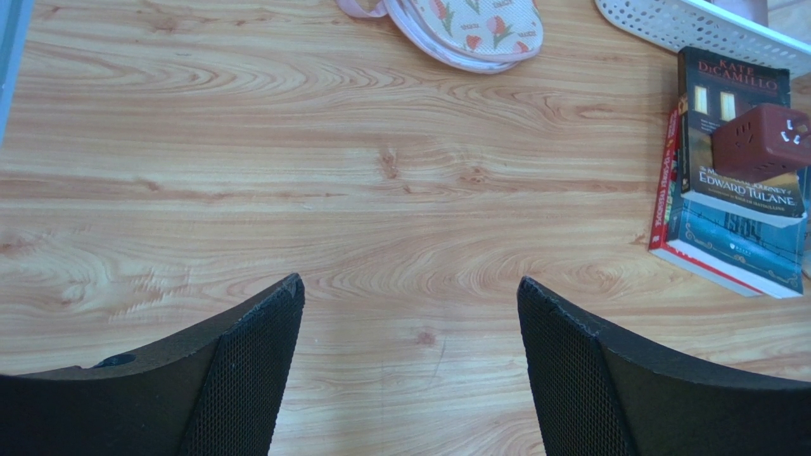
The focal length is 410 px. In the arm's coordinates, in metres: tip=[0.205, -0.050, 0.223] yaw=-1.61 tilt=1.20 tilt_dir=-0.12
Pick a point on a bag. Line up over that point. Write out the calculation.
Bag: at (479, 35)
Going straight down, the gripper lands at: (356, 331)
Error right in the image ≈ 0.113 m
Error up in the image ≈ 0.312 m
Image right, in the arm's axes = (cos(yaw), sin(yaw)) = (cos(-1.61), sin(-1.61)) = (-0.039, -0.999)
Image up, in the arm's axes = (-sin(yaw), cos(yaw)) = (0.999, -0.039)
Move = error right × image right + error up × image up = 0.113 × (-0.039, -0.999) + 0.312 × (0.999, -0.039) = (0.307, -0.125) m
Target = tip + move = (0.205, -0.050) + (0.307, -0.125) = (0.512, -0.175) m
Distance to move = √(0.307² + (-0.125)²) = 0.331 m
Lined up before moving (within 0.02 m)? 0.331 ≥ 0.02, so no
